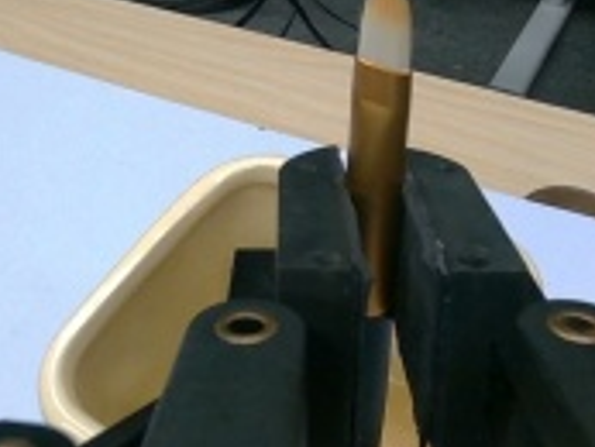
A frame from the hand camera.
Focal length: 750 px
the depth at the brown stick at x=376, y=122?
~3.7 inches
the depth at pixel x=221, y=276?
~7.4 inches
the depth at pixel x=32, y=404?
~10.5 inches
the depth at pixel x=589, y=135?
~14.9 inches
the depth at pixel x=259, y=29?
~64.3 inches
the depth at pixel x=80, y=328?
~5.8 inches
